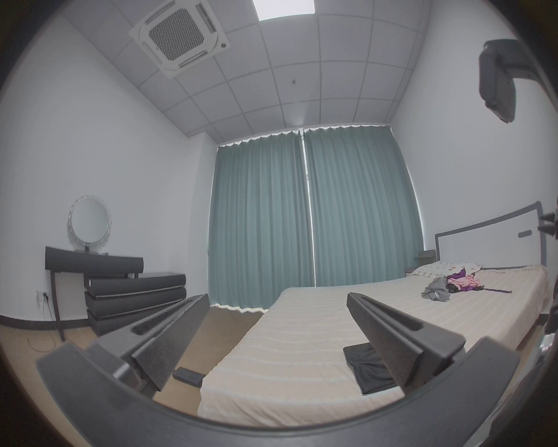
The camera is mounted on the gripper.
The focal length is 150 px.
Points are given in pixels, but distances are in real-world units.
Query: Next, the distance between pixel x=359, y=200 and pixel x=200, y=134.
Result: 2.88 meters
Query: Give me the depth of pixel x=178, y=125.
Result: 2.00 meters
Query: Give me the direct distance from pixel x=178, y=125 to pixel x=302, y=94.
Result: 2.08 meters
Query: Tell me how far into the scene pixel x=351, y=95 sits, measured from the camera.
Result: 1.64 meters
